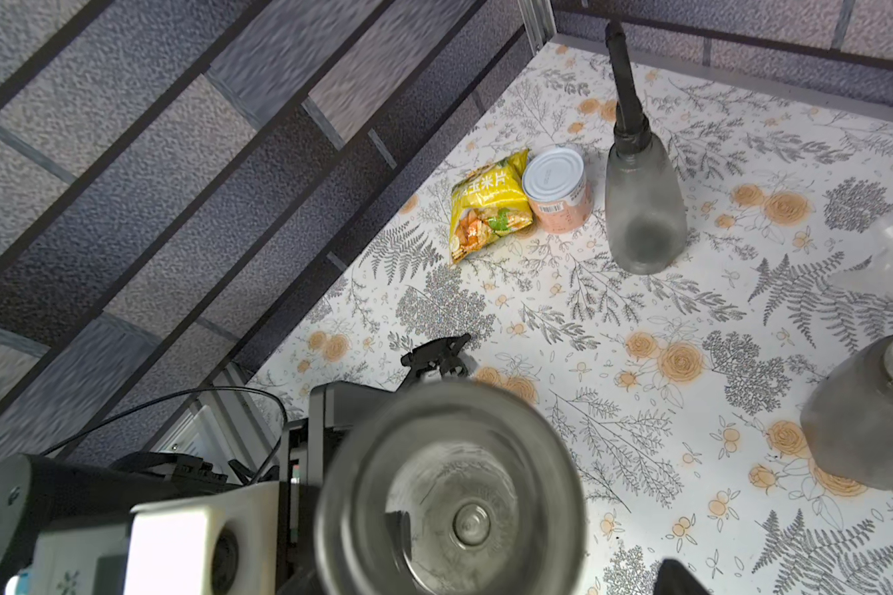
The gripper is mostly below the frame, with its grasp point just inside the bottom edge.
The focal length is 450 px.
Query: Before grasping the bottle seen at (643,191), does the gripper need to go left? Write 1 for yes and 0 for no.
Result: 0
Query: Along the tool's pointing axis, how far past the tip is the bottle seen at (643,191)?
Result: around 0.359 m
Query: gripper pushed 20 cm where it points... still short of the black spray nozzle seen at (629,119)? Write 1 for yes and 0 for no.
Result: 1
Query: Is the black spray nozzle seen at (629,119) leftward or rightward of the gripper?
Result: right
